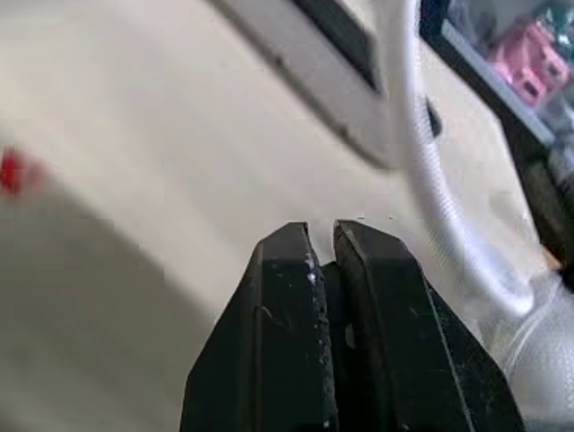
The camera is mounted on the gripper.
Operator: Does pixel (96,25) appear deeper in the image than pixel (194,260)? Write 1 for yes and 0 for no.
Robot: 1
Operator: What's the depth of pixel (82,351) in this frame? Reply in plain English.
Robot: About 12.1 cm.
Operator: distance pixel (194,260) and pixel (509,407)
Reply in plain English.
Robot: I'd say 11.2 cm.
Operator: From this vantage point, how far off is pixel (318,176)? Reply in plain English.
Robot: Its depth is about 25.7 cm.
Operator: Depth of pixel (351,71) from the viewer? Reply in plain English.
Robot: 29.2 cm, roughly.
